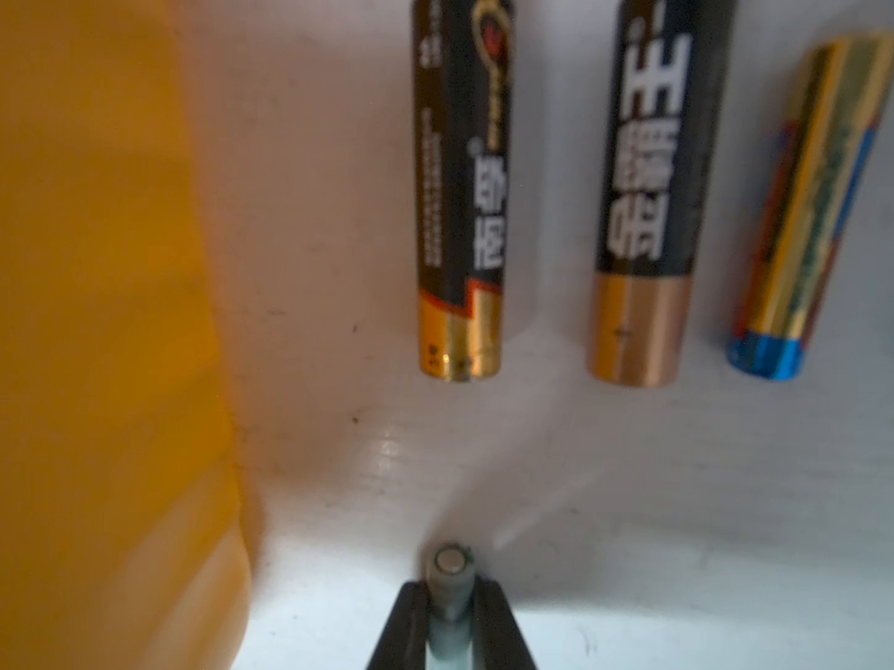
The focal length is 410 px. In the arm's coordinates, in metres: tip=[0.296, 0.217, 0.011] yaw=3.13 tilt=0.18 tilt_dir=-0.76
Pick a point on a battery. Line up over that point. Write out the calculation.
Battery: pixel (462, 32)
Spot straight below the gripper: (444, 603)
Error right in the image ≈ 0.003 m
Error up in the image ≈ 0.099 m
Image right, in the arm's axes = (cos(yaw), sin(yaw)) = (cos(3.13), sin(3.13)) = (-1.000, 0.012)
Image up, in the arm's axes = (-sin(yaw), cos(yaw)) = (-0.012, -1.000)
Move = error right × image right + error up × image up = 0.003 × (-1.000, 0.012) + 0.099 × (-0.012, -1.000) = (-0.004, -0.099) m
New position = tip + move = (0.296, 0.217) + (-0.004, -0.099) = (0.292, 0.118) m
Distance to move = √((-0.004)² + (-0.099)²) = 0.099 m
Lined up already (within 0.02 m)? 0.099 ≥ 0.02, so no
